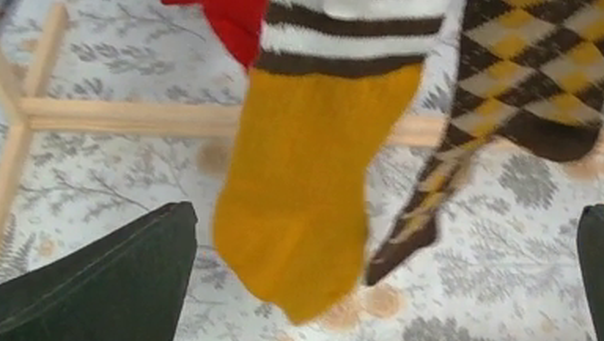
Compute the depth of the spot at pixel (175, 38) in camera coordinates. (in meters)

0.723 meters

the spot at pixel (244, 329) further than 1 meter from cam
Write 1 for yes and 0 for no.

0

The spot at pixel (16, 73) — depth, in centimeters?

69.9 centimeters

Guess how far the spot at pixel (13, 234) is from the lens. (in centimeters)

61.9 centimeters

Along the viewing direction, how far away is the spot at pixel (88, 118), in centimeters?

66.1 centimeters

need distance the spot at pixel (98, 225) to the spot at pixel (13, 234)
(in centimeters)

6.9 centimeters

